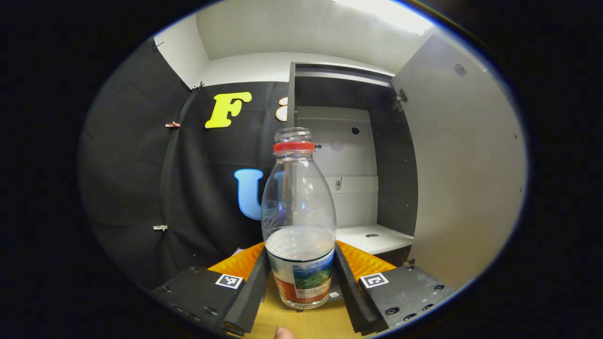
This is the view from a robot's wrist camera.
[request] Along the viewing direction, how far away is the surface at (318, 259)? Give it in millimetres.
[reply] About 92 mm.
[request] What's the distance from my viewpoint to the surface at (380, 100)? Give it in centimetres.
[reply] It's 51.2 cm away.
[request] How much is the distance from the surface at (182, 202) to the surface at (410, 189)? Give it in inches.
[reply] It's about 43.1 in.
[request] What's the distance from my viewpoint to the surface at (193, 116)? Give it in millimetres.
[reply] Close to 761 mm.
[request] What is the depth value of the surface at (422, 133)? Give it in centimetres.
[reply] Approximately 30.0 cm.
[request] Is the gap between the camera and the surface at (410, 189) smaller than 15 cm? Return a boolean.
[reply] False
